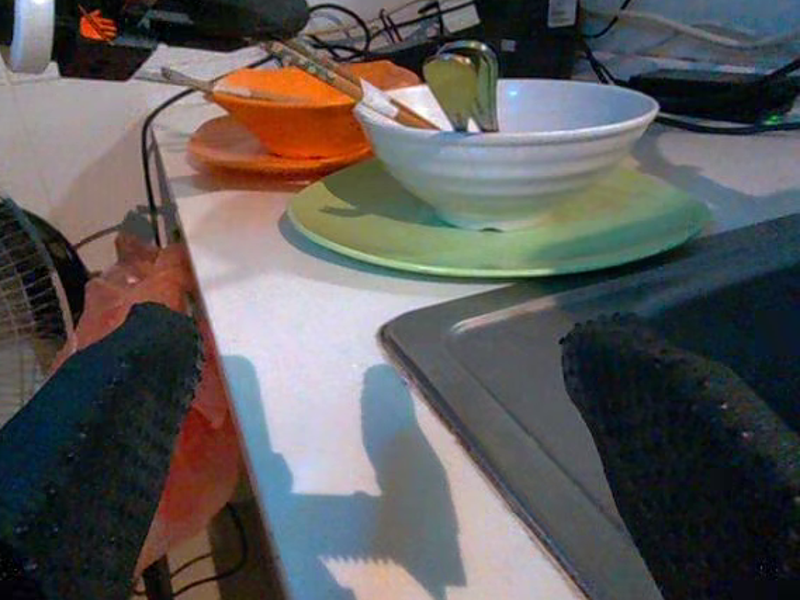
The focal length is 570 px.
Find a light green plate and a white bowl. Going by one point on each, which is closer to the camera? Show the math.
Light green plate: at (357, 214), depth: about 34.3 cm
White bowl: at (567, 132), depth: about 24.5 cm
Comparison: 24.5 < 34.3
Closer to the camera: white bowl
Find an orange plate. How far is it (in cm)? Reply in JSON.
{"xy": [224, 146], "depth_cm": 49.0}
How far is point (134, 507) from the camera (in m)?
0.074
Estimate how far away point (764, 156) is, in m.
0.407
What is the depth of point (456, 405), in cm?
19.5
